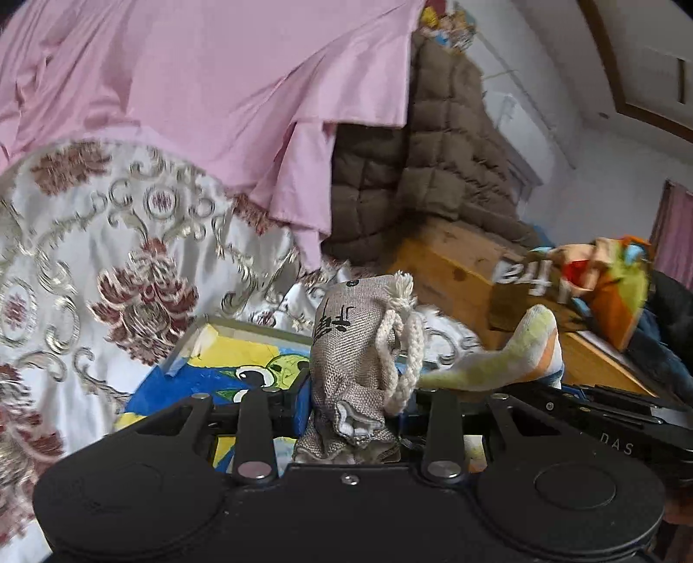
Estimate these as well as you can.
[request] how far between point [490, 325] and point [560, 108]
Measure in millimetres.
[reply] 2302 mm
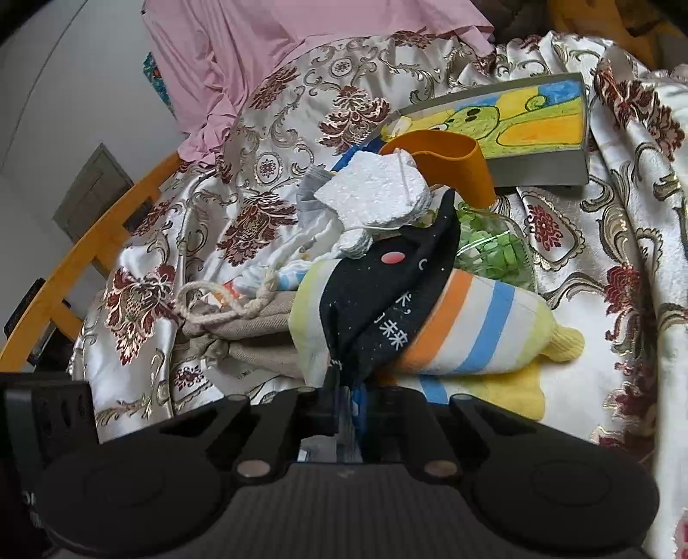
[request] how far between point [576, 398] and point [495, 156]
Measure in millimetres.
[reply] 205 mm
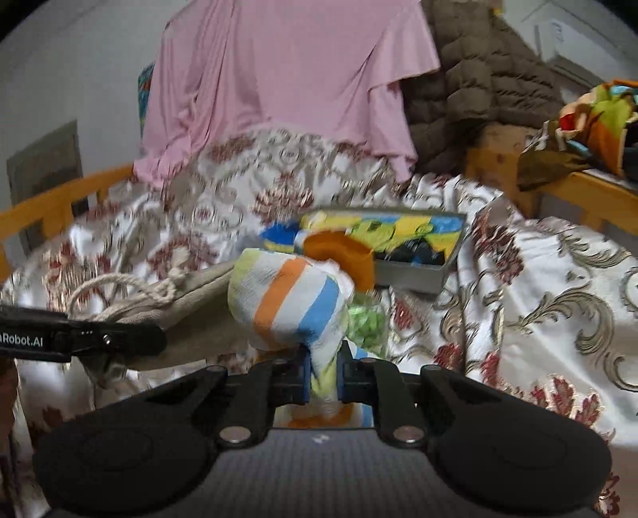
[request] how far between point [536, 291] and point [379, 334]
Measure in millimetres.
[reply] 194 mm
